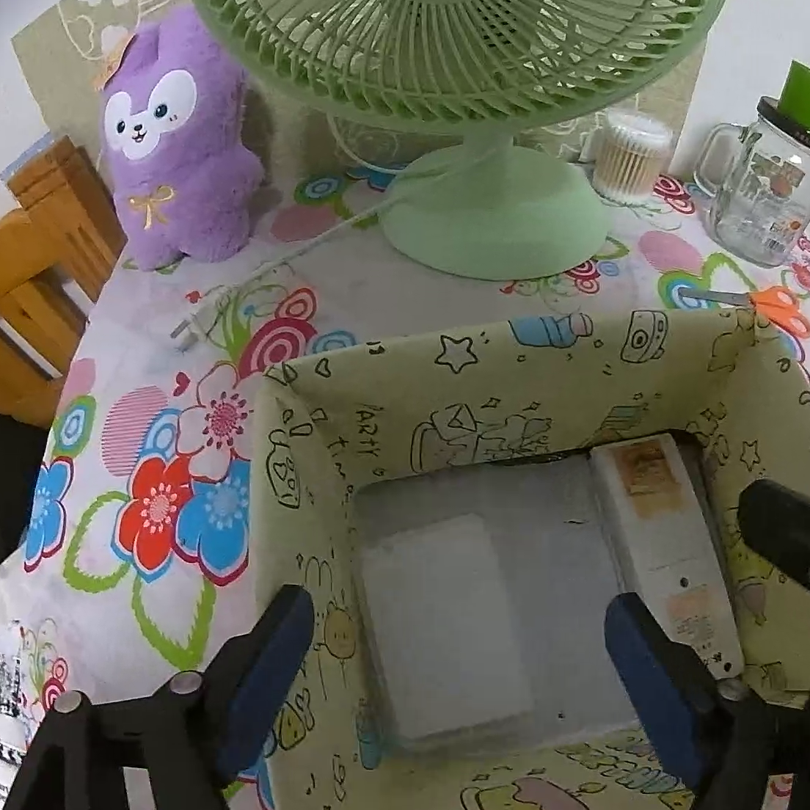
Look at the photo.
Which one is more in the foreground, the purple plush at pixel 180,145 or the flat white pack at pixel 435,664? flat white pack
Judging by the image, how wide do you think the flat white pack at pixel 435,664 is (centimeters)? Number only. 5.4
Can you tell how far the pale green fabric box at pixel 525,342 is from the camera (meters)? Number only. 0.137
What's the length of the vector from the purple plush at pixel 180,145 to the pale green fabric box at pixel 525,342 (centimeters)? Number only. 28.7
